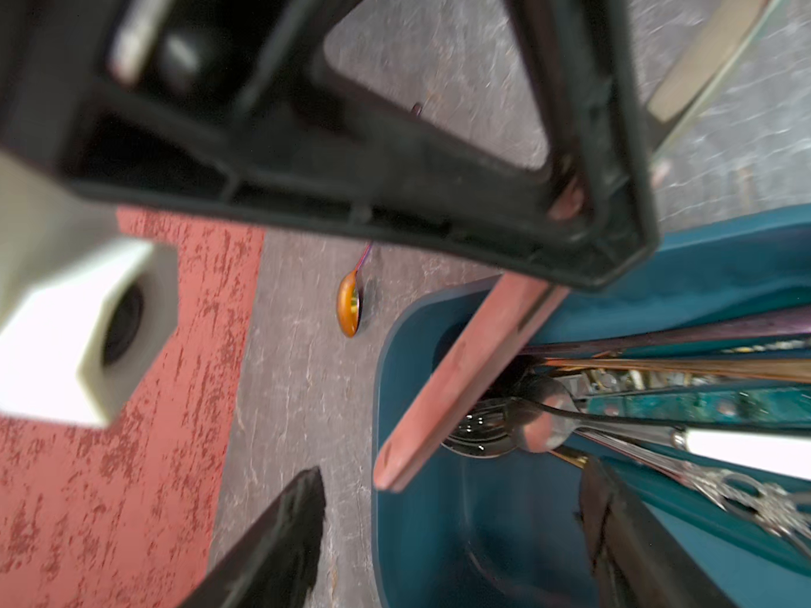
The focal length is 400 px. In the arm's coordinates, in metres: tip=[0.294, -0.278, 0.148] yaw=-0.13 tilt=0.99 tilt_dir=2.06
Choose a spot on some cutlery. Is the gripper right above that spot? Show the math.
Cutlery: pixel (747, 400)
Going straight down, the gripper lands at: (625, 437)
Offset right in the image ≈ 0.047 m
Offset up in the image ≈ 0.016 m
Image right, in the arm's axes = (cos(yaw), sin(yaw)) = (cos(-0.13), sin(-0.13)) = (0.992, -0.130)
Image up, in the arm's axes = (-sin(yaw), cos(yaw)) = (0.130, 0.992)
Move = offset right * image right + offset up * image up = 0.047 * (0.992, -0.130) + 0.016 * (0.130, 0.992) = (0.049, 0.010) m
Target = tip + move = (0.294, -0.278) + (0.049, 0.010) = (0.343, -0.268) m
Length of the move = sqrt(0.049^2 + 0.010^2) = 0.050 m
Lined up (within 0.02 m)? 0.050 >= 0.02, so no
